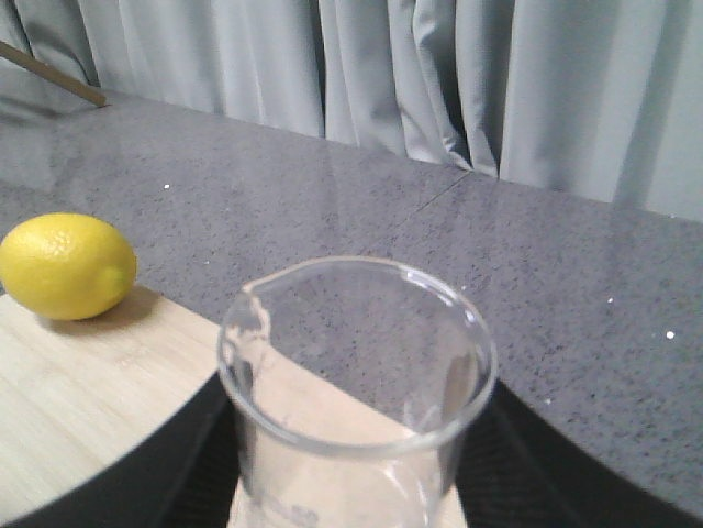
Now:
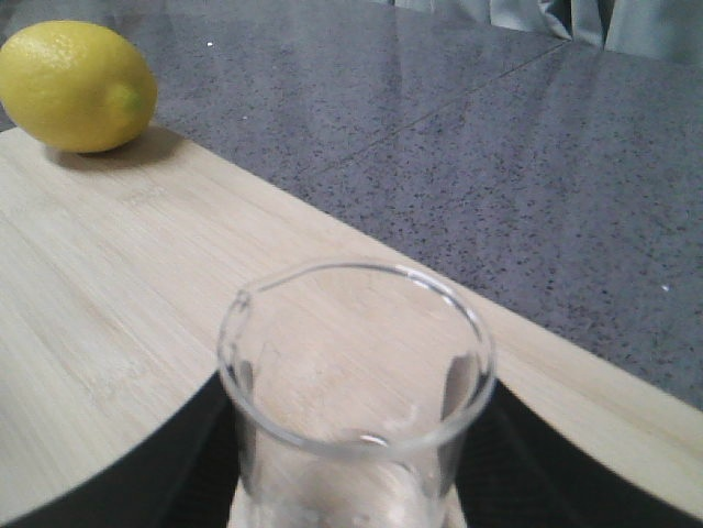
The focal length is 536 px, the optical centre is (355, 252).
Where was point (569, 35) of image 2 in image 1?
[471, 168]
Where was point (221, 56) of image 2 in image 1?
[179, 199]
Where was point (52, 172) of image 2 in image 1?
[49, 339]
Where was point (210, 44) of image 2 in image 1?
[167, 186]
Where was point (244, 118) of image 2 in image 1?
[206, 263]
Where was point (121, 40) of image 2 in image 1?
[107, 227]
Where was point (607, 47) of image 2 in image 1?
[502, 178]
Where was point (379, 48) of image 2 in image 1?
[316, 185]
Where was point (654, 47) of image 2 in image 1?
[536, 178]
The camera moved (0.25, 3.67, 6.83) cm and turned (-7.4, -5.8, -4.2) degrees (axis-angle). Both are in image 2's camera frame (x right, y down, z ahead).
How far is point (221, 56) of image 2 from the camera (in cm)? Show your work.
Same point in image 1: (179, 199)
Lens distortion: small
Without the rotation = (179, 199) rotated by (7.4, 5.8, 4.2) degrees = (241, 119)
Shift in y = 119 - 56 = 63 px
Pixels from centre = 119 - 252 = -133 px
Depth = (focal length * move down - pixels from centre * move ahead) / shift = (536 * 3.67 - (-133) * 6.83) / 63 = (1967.12 - (-908.39)) / 63 = 2875.51 / 63 = 45.6 cm
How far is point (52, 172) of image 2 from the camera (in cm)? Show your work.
Same point in image 1: (49, 339)
Lens distortion: small
Without the rotation = (49, 339) rotated by (7.4, 5.8, 4.2) degrees = (117, 247)
Shift in y = 247 - 172 = 75 px
Pixels from centre = 247 - 252 = -5 px
Depth = (focal length * move down - pixels from centre * move ahead) / shift = (536 * 3.67 - (-5) * 6.83) / 75 = (1967.12 - (-34.15)) / 75 = 2001.27 / 75 = 26.7 cm
